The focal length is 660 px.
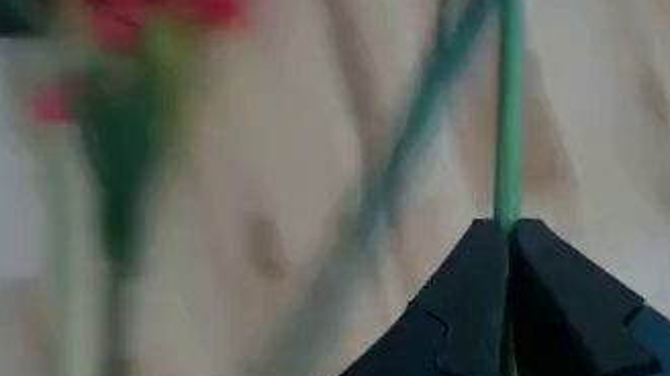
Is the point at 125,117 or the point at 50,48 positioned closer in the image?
the point at 125,117

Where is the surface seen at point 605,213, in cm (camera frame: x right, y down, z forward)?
(10.8, 1.1, 25.1)

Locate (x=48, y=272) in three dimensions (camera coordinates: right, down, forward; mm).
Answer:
(-158, 46, 409)

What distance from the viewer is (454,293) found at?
0.077 m

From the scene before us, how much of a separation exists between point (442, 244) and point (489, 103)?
0.065 meters

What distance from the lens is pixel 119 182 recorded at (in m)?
0.358

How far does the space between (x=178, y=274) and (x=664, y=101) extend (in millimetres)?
252

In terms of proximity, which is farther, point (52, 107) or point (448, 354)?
point (52, 107)

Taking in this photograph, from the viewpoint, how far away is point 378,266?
0.305 m

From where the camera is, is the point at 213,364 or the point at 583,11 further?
the point at 213,364

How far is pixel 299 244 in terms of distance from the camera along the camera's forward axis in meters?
0.324

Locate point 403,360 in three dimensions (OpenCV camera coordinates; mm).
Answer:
(7, 16, 63)

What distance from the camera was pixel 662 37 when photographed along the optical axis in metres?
0.232

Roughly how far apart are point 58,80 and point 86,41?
0.238 feet

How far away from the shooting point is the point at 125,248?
1.221 ft

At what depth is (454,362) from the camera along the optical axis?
6.2 centimetres

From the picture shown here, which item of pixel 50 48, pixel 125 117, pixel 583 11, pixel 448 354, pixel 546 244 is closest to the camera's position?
pixel 448 354

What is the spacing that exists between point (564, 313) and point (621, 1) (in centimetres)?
20.6

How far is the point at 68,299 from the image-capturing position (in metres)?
0.403

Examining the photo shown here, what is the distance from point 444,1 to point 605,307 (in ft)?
0.734

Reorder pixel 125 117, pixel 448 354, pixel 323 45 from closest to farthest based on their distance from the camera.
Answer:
1. pixel 448 354
2. pixel 323 45
3. pixel 125 117

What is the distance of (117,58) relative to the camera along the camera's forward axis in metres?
0.332

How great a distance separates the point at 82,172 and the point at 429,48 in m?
0.212
